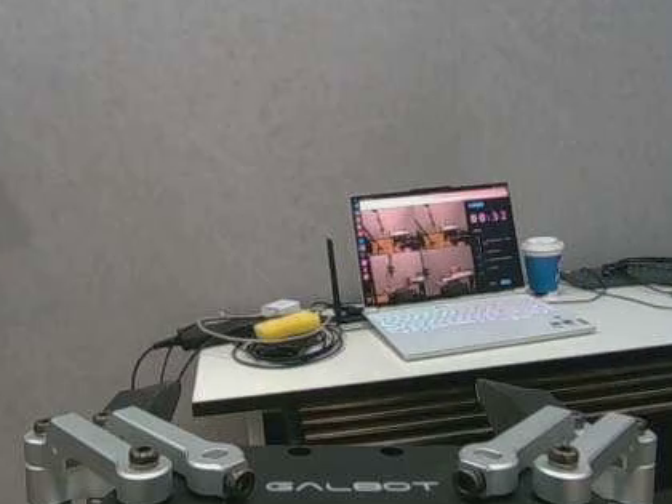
Distance of the spot at x=367, y=88 from the lens?
1. 1.42 m
2. 3.05 m
1
Which of the spot at x=114, y=290 or the spot at x=356, y=357 is the shorter distance from the camera?
1. the spot at x=356, y=357
2. the spot at x=114, y=290
1
Give me the depth of the spot at x=551, y=103.
1. 3.26 m
2. 1.49 m
3. 0.68 m
2
